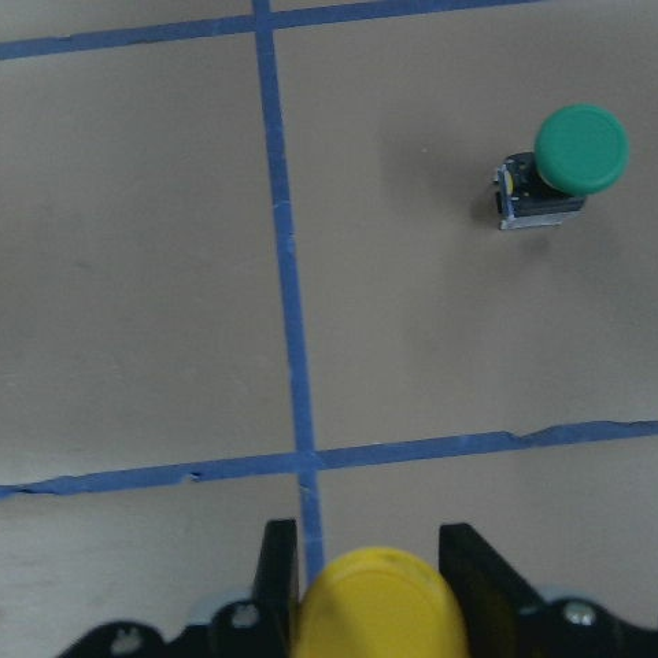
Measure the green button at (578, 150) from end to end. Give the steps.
Real size ~ 3.7 cm
Edge pixels: (535, 150), (628, 150)
Size in pixels = 628 - 535 = 93 px
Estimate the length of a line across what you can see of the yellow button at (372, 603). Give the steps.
Real size ~ 3.4 cm
Edge pixels: (302, 603), (457, 603)
Size in pixels = 457 - 302 = 155 px
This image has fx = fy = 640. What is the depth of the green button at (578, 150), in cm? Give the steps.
Distance from the camera = focal length * real size / size in pixels = 640 * 3.7 / 93 = 25.5 cm
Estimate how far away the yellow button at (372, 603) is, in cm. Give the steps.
Distance from the camera = focal length * real size / size in pixels = 640 * 3.4 / 155 = 14.0 cm
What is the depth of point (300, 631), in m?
0.137
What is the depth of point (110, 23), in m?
0.349
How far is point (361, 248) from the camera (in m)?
0.333
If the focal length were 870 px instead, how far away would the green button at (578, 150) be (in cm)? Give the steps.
Distance from the camera = focal length * real size / size in pixels = 870 * 3.7 / 93 = 34.6 cm
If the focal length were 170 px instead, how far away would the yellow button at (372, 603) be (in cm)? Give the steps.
Distance from the camera = focal length * real size / size in pixels = 170 * 3.4 / 155 = 3.7 cm
